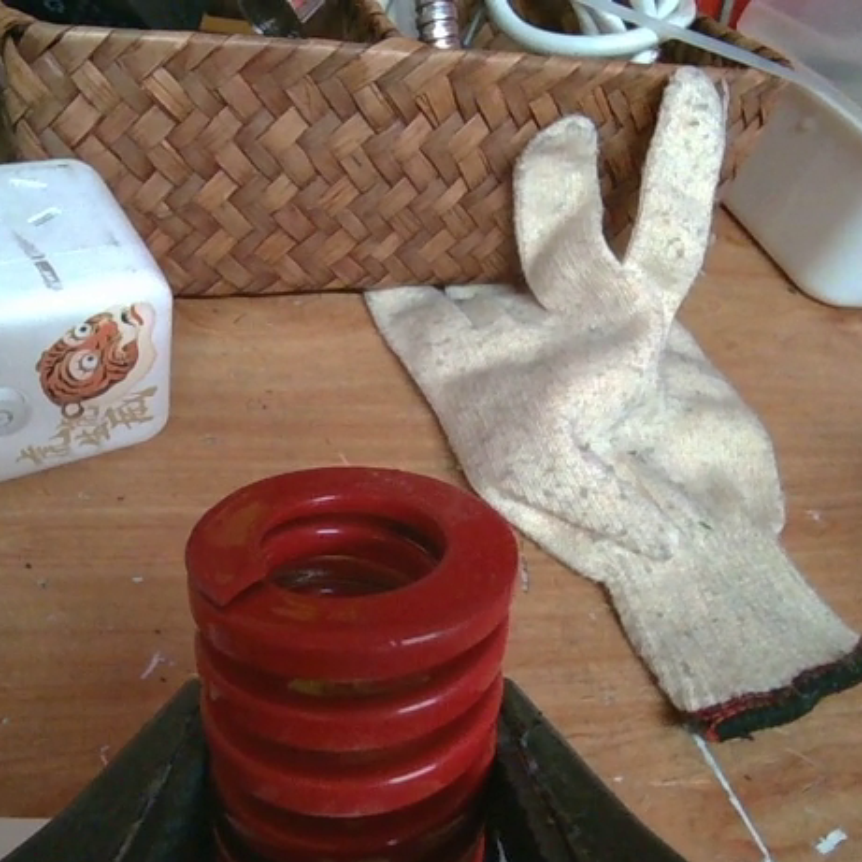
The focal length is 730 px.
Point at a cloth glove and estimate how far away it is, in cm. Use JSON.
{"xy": [588, 419], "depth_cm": 21.1}
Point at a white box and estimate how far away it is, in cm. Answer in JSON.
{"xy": [30, 298], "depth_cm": 15.4}
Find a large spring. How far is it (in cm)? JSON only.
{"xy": [322, 812], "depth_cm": 6.0}
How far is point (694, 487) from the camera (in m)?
0.23
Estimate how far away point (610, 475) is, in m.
0.20
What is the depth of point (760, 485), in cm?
23.4
